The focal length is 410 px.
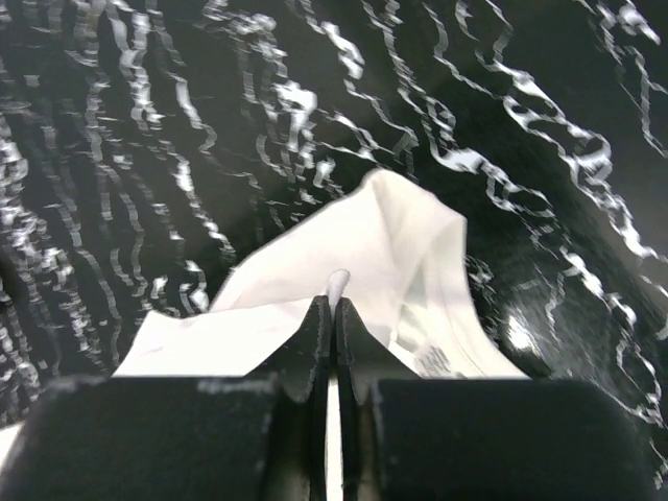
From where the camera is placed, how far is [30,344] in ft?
1.44

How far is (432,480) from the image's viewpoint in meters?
0.03

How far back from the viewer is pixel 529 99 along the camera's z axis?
26.6 cm

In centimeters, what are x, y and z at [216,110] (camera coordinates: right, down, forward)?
(-10.6, -12.7, 35.6)

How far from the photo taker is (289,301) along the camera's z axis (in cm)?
32.2

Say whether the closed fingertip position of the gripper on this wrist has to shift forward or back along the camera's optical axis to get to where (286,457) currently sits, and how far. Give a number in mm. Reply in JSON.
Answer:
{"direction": "back", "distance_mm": 101}

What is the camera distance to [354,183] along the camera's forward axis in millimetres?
310

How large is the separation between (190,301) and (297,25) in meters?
0.25

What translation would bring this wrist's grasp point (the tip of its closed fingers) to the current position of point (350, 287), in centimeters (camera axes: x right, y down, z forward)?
(1.1, 0.5, 15.6)

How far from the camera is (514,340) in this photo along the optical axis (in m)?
0.27

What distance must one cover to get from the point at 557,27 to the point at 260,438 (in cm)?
31.6

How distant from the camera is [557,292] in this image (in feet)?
0.85

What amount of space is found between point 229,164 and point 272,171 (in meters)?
0.04

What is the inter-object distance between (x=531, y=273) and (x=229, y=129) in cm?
26.5

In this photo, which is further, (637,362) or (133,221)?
(133,221)

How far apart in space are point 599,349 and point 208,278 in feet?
0.98

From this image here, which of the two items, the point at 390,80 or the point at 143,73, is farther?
the point at 143,73

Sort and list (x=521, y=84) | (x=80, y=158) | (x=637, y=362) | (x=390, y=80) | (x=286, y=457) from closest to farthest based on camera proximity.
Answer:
(x=286, y=457) → (x=637, y=362) → (x=521, y=84) → (x=390, y=80) → (x=80, y=158)

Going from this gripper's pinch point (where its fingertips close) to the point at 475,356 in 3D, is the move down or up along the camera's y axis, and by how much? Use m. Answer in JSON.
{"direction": "down", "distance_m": 0.049}

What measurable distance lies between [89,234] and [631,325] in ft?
1.53

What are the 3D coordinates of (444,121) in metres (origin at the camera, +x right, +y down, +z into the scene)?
(0.074, -0.094, 0.286)

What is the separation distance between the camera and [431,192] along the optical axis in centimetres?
28.9

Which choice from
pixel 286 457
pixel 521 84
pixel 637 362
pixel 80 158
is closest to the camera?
pixel 286 457

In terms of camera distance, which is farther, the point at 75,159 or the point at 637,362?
the point at 75,159

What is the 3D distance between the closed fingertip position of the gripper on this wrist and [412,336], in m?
0.15

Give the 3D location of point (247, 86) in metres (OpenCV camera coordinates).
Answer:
(-0.077, -0.143, 0.345)

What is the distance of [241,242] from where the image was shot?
1.132 feet
